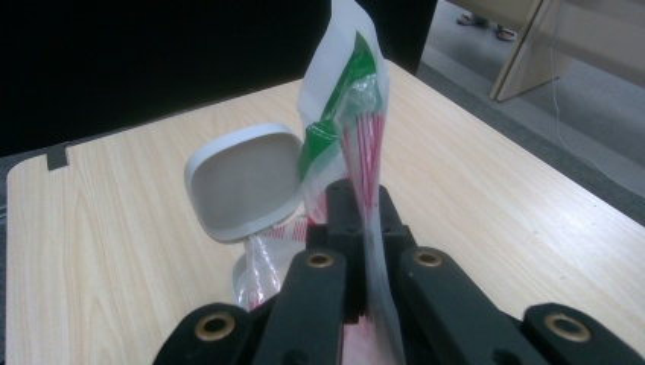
Estimate the true distance between pixel 563,291 and pixel 534,142.
1) 94 centimetres 2) 134 centimetres 3) 66 centimetres 4) 46 centimetres
-> 2) 134 centimetres
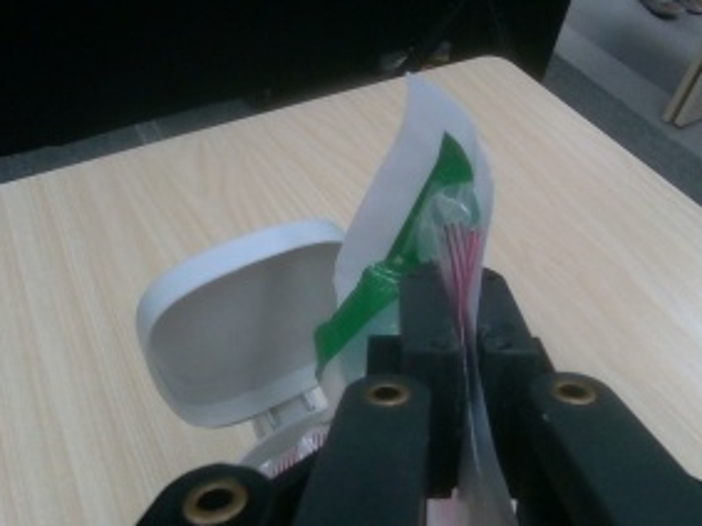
Estimate the true distance between pixel 48,432 and pixel 107,341.
1) 4 centimetres 2) 3 centimetres 3) 2 centimetres 4) 6 centimetres
-> 4) 6 centimetres
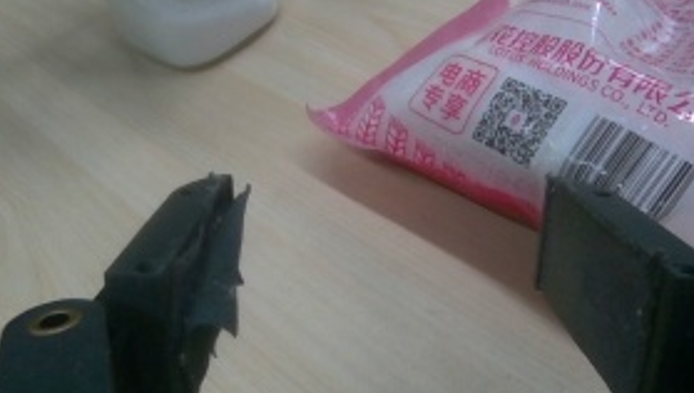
Estimate the true distance between pixel 284,170 and pixel 230,73.
1) 7 centimetres 2) 4 centimetres 3) 13 centimetres 4) 2 centimetres
-> 1) 7 centimetres
